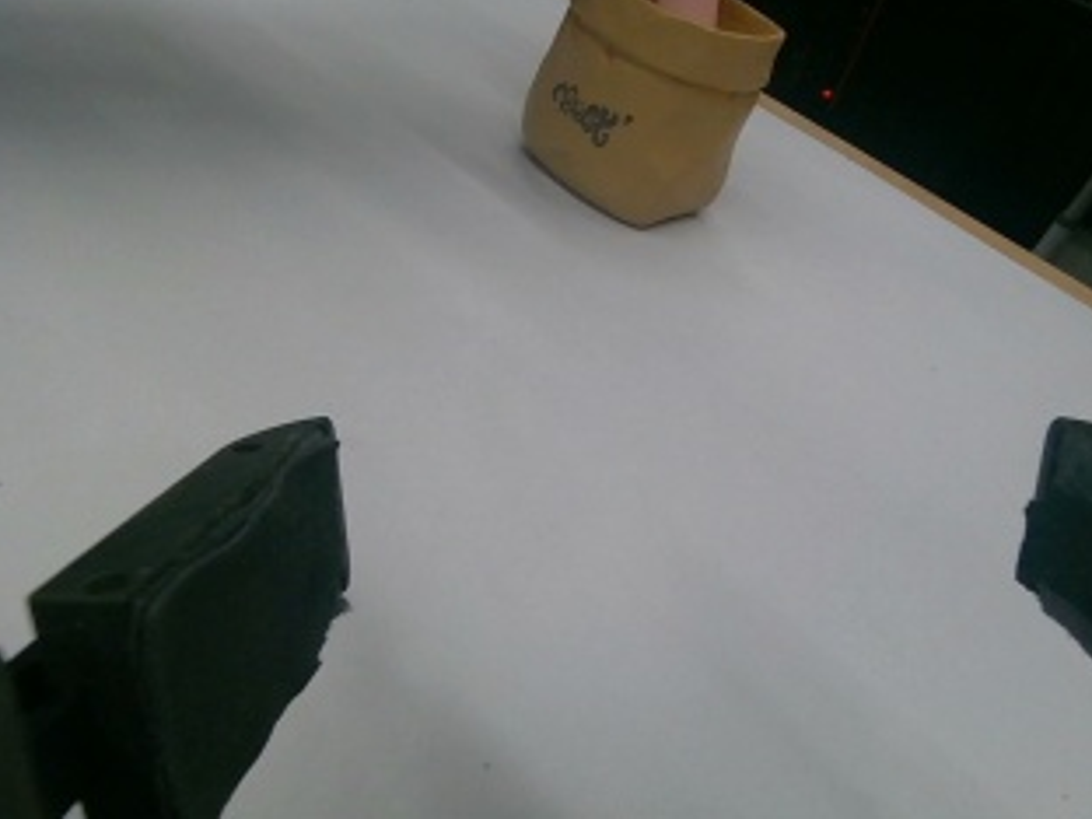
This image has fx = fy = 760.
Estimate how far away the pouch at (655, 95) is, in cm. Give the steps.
True size ≈ 7.7 cm
Opposite edges: (547, 53), (739, 128)
Size in the image = √((739 − 547)² + (128 − 53)²) = 206 px
Depth = focal length × true size ÷ size in the image = 760 × 7.7 ÷ 206 = 28.4 cm
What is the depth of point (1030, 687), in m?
0.179
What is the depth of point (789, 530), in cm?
19.5
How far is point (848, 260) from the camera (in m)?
0.333
